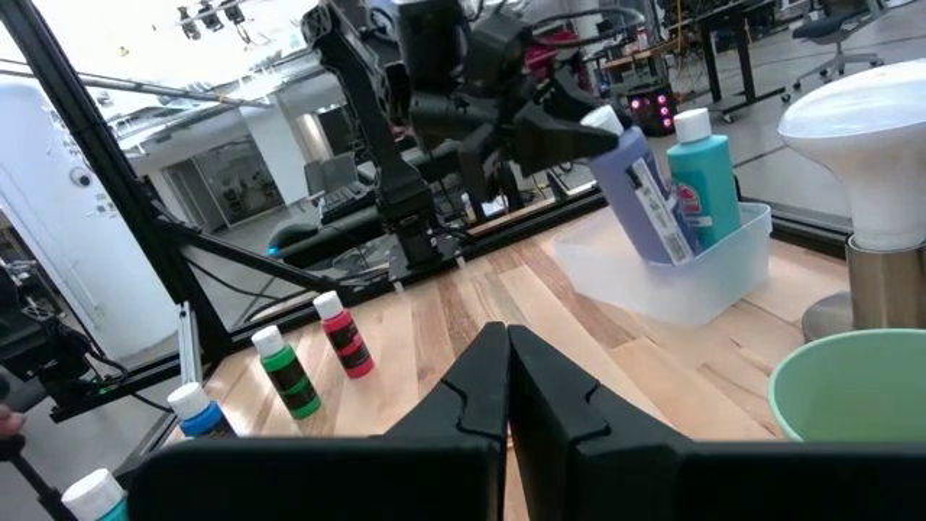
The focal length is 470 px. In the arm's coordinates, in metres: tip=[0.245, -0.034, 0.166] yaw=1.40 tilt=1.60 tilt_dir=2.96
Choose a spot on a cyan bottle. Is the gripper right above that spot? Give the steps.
Cyan bottle: at (705, 171)
Going straight down, the gripper lands: below the image
Error right in the image ≈ 0.180 m
Error up in the image ≈ 0.293 m
Image right, in the arm's axes = (cos(yaw), sin(yaw)) = (cos(1.40), sin(1.40)) = (0.170, 0.985)
Image up, in the arm's axes = (-sin(yaw), cos(yaw)) = (-0.985, 0.170)
Move = error right * image right + error up * image up = 0.180 * (0.170, 0.985) + 0.293 * (-0.985, 0.170) = (-0.258, 0.227) m
New position = tip + move = (0.245, -0.034) + (-0.258, 0.227) = (-0.013, 0.193) m
Length of the move = sqrt((-0.258)^2 + 0.227^2) = 0.344 m
Lined up (within 0.02 m)? 0.344 >= 0.02, so no
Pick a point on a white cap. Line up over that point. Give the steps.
White cap: at (604, 120)
Going straight down, the gripper lands: below the image
Error right in the image ≈ 0.109 m
Error up in the image ≈ 0.289 m
Image right, in the arm's axes = (cos(yaw), sin(yaw)) = (cos(1.40), sin(1.40)) = (0.170, 0.985)
Image up, in the arm's axes = (-sin(yaw), cos(yaw)) = (-0.985, 0.170)
Move = error right * image right + error up * image up = 0.109 * (0.170, 0.985) + 0.289 * (-0.985, 0.170) = (-0.266, 0.156) m
New position = tip + move = (0.245, -0.034) + (-0.266, 0.156) = (-0.021, 0.122) m
Length of the move = sqrt((-0.266)^2 + 0.156^2) = 0.308 m
Lined up to begin with (within 0.02 m)? 0.308 >= 0.02, so no
